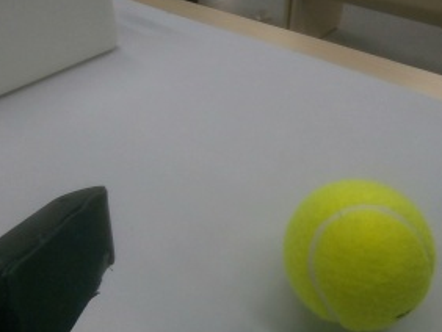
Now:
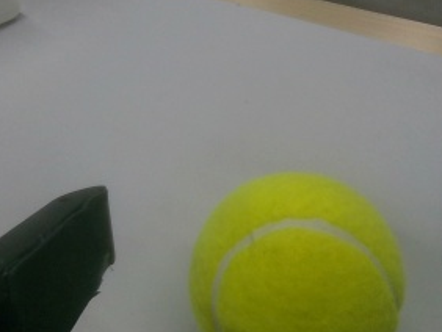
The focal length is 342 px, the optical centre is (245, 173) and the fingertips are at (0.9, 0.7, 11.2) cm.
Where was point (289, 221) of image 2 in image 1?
[364, 205]
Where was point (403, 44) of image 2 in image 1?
[433, 95]
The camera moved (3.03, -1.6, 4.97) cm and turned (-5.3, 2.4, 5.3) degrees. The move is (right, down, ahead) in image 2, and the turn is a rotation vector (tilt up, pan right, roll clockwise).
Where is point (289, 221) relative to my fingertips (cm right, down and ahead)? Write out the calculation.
Same point in image 1: (364, 205)
Lens distortion: small
Corrected for the turn = (364, 205) rotated by (5.3, -2.4, -5.3) degrees = (349, 163)
Parallax in x = 349 − 289 = 60 px
Pixels from centre = 349 − 245 = 104 px
Depth = (focal length × move right − pixels from centre × move ahead) / parallax = (342 × 3.03 − 104 × 4.97) / 60 = (1036.26 − 516.88) / 60 = 519.38 / 60 = 8.7 cm
Right of the camera = (x − centre x) × depth / focal length = (289 − 245) × 8.7 / 342 = 1.1 cm
Down from the camera = (y − centre y) × depth / focal length = (221 − 173) × 8.7 / 342 = 1.2 cm
From the fingertips = (right, down, depth) − fingertips = (1.1, 1.2, 8.7) − (0.9, 0.7, 11.2) = (0.2, 0.5, -2.5) cm
Would the fingertips close on that exact spot? maybe
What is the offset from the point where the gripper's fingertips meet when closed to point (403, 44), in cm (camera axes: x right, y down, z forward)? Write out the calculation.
Same point in image 1: (433, 95)
Lens distortion: small
Corrected for the turn = (433, 95) rotated by (5.3, -2.4, -5.3) degrees = (410, 46)
Parallax in x = 410 − 403 = 7 px, too small to triangulate
Depth ≈ 29.9 cm
Right of the camera = (x − centre x) × depth / focal length = (403 − 245) × 29.9 / 342 = 13.8 cm
Down from the camera = (y − centre y) × depth / focal length = (44 − 173) × 29.9 / 342 = -11.3 cm
From the fingertips = (right, down, depth) − fingertips = (13.8, -11.3, 29.9) − (0.9, 0.7, 11.2) = (12.9, -12.0, 18.7) cm
Would the fingertips close on that exact spot? no
